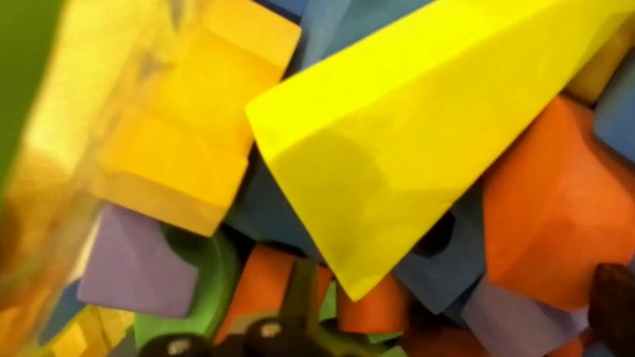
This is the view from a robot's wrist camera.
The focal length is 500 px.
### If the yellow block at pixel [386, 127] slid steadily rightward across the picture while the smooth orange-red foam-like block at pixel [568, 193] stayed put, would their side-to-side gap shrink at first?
Yes

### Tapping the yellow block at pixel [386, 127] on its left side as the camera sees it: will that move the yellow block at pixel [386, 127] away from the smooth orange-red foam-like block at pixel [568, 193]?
No

